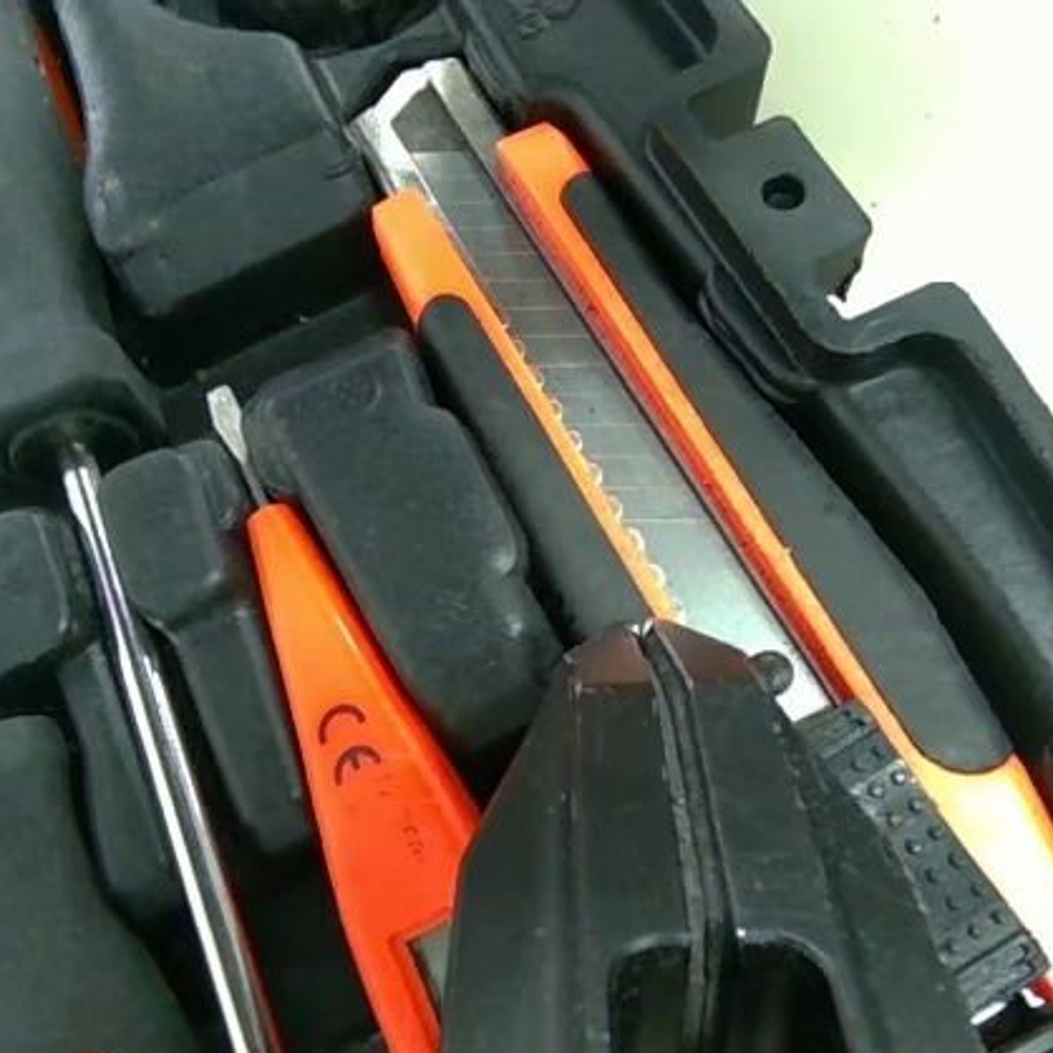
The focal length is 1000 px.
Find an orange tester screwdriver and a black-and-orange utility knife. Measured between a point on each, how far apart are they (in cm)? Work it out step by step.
Orange tester screwdriver: pixel (348, 741), depth ≈ 10.4 cm
Black-and-orange utility knife: pixel (626, 492), depth ≈ 11.3 cm
Offset across the image ≈ 4.0 cm
Depth offset = 11.3 - 10.4 = 0.9 cm
Distance = sqrt(offset across the image^2 + depth offset^2) = sqrt(4.0^2 + 0.9^2) = 4.1 cm
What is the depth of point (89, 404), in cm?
12.0
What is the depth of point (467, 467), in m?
0.112
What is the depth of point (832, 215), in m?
0.111
